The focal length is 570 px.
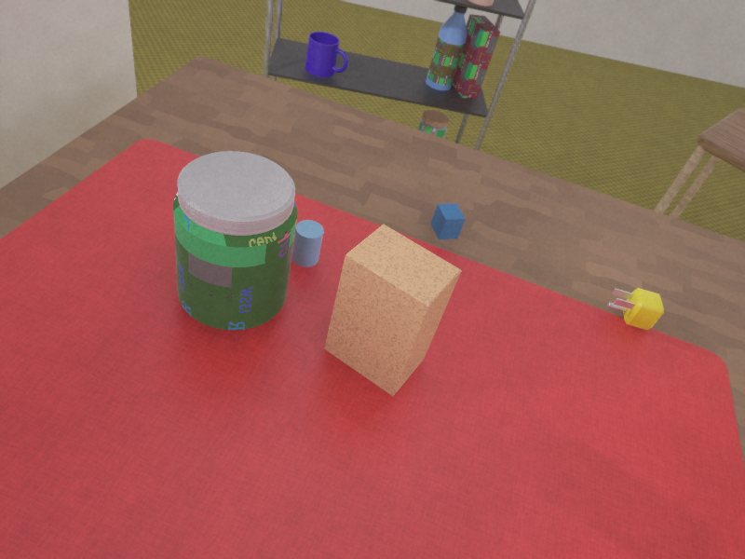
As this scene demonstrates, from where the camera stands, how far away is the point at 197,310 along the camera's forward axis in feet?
1.316

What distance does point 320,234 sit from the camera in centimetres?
46.2

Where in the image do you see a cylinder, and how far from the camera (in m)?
(307, 243), 0.460 m

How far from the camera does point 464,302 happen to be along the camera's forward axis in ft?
1.596

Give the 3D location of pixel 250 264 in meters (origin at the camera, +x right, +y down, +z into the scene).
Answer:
(-0.079, -0.010, 0.368)

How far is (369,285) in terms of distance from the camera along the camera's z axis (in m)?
0.358

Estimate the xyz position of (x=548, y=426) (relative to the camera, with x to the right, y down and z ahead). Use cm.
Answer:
(12.6, 10.6, 41.2)

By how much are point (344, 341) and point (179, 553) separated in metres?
0.164

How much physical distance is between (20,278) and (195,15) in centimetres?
258.0

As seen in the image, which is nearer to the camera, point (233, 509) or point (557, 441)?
point (233, 509)

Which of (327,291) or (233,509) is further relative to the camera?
(327,291)

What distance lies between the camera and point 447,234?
0.539 meters

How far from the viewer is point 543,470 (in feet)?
1.267

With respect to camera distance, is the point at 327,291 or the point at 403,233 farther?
the point at 403,233

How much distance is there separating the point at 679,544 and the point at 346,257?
281 mm

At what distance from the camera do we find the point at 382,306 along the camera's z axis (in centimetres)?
36.1

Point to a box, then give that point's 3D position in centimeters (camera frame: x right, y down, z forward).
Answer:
[388,306], at (1.0, 1.7, 35.8)

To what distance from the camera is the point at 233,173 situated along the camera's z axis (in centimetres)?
37.3

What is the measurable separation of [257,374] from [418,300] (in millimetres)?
131
